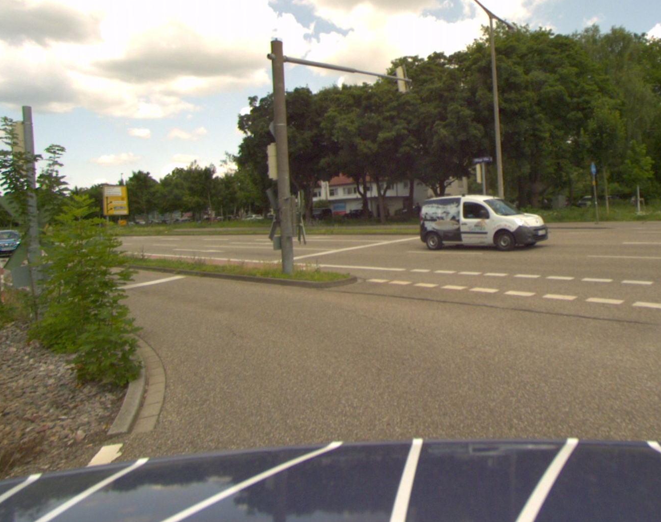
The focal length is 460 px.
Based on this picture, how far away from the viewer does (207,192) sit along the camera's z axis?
62.5 metres

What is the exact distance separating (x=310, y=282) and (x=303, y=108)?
1331 inches

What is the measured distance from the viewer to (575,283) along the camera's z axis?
8047 mm

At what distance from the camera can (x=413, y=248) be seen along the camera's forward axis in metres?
16.8

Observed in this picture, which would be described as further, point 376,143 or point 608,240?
point 376,143

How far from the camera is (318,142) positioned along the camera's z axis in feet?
144

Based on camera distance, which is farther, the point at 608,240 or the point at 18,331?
the point at 608,240

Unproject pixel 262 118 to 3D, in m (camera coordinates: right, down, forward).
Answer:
(-5.68, -12.82, 41.71)

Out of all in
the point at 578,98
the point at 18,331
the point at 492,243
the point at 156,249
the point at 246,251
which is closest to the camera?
the point at 18,331

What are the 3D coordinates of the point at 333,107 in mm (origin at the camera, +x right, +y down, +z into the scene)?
(510, -13381, 39318)

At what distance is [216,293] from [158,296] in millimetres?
1435

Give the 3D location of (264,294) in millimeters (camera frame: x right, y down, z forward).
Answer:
(-1294, 684, 10526)

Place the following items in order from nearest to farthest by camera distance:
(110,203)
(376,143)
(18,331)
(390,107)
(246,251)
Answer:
(18,331) → (246,251) → (390,107) → (376,143) → (110,203)

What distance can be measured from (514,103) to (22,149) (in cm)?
2709

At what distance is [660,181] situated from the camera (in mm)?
37917

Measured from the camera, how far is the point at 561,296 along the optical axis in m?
7.25

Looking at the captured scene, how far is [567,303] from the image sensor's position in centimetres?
678

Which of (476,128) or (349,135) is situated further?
(349,135)

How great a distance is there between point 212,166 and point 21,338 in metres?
55.1

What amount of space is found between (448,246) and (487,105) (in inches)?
678

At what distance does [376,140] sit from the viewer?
3933 cm

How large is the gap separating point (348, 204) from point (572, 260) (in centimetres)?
6350

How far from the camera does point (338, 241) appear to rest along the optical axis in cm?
2236
